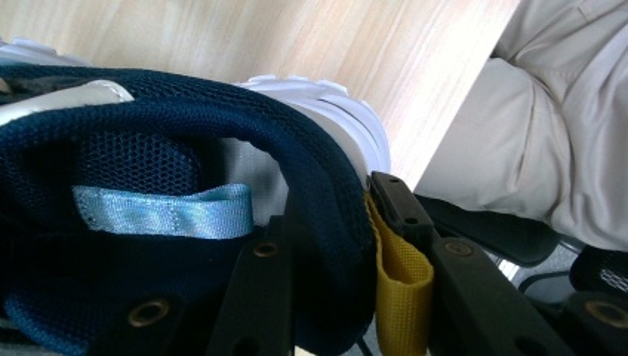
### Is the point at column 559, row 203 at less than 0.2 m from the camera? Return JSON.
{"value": false}

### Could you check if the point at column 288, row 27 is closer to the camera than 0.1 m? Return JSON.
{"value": false}

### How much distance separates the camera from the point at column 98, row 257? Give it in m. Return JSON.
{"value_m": 0.100}

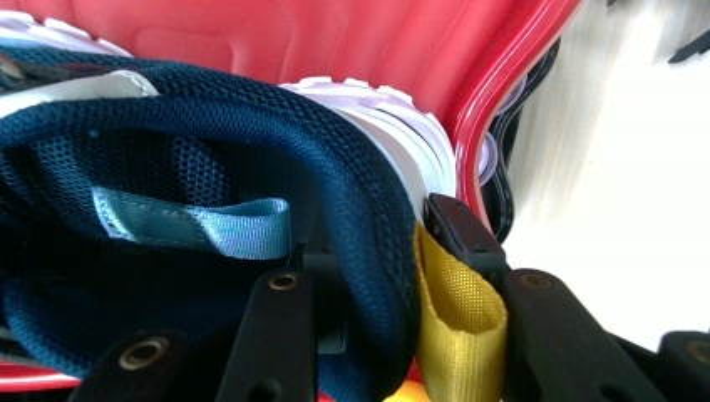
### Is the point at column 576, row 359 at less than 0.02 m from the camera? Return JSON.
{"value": false}

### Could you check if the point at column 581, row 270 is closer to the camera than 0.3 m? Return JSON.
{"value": false}

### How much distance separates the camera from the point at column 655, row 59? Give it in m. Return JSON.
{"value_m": 0.368}

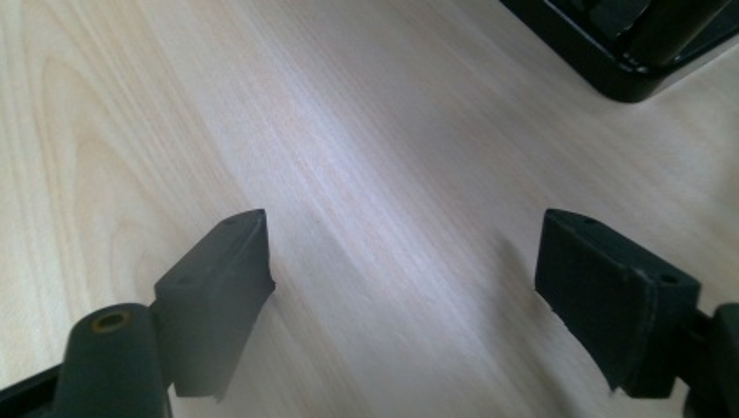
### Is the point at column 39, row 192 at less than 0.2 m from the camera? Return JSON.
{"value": true}

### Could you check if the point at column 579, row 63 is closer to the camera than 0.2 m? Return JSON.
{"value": true}

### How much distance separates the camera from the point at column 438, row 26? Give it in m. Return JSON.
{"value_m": 0.149}

